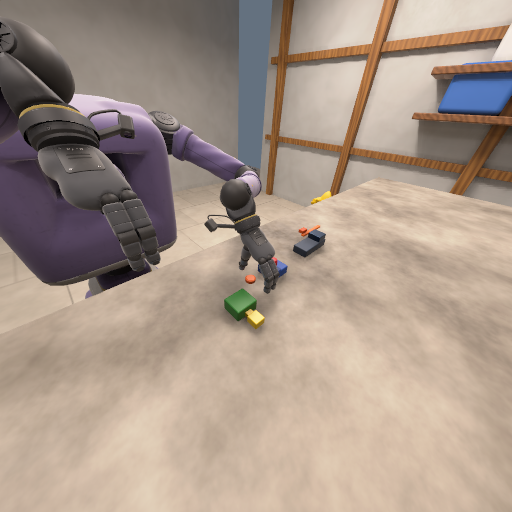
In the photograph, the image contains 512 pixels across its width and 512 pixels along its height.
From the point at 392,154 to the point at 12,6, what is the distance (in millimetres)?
3793

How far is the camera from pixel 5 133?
217 mm

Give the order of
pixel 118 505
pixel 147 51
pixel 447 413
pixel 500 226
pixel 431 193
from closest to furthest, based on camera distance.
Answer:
pixel 118 505
pixel 447 413
pixel 500 226
pixel 431 193
pixel 147 51

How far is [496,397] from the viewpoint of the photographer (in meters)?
0.331

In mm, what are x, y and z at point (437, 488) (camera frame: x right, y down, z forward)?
(224, 288, 243)

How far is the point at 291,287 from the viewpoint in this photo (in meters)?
0.512

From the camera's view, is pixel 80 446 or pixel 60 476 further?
pixel 80 446

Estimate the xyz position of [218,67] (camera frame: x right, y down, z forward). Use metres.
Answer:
(-0.582, -2.924, 3.050)

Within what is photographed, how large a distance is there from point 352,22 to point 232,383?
329.2 cm

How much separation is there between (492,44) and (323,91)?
1414 mm

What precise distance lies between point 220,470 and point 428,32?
307.9 cm

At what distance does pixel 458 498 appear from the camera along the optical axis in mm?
238

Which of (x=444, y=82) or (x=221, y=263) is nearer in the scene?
(x=221, y=263)

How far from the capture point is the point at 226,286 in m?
0.500

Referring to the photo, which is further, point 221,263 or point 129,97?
point 129,97

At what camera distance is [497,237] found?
2.726ft

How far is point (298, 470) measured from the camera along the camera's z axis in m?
0.248

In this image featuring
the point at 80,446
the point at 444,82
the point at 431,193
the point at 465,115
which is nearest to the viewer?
the point at 80,446

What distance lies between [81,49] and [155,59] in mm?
780

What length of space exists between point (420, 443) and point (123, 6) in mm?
3878

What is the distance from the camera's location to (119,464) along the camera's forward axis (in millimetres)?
243

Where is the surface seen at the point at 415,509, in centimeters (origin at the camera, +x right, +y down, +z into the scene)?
(18.6, 29.5, 22.9)

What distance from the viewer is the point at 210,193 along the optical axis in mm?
3496
